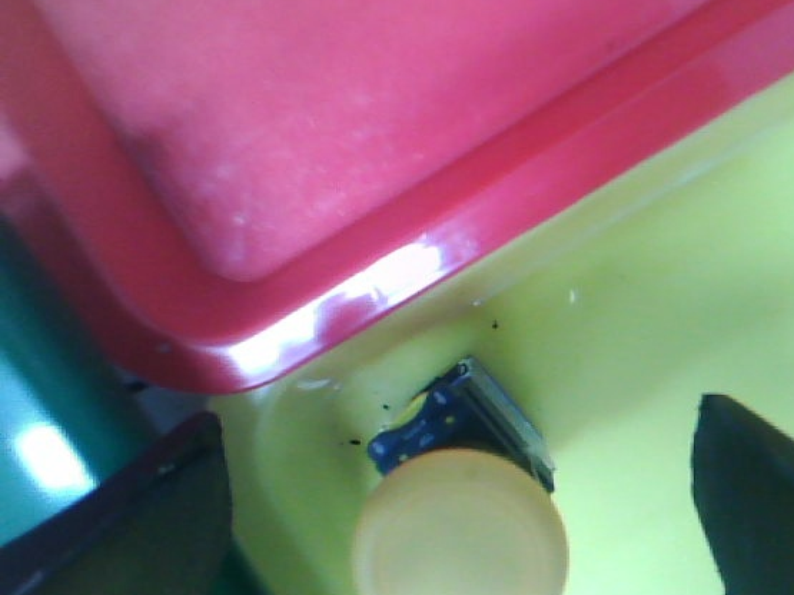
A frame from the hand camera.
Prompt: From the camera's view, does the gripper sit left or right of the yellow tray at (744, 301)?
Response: left

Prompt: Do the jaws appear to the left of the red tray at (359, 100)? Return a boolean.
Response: false

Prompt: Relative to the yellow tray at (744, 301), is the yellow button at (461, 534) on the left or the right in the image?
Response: left

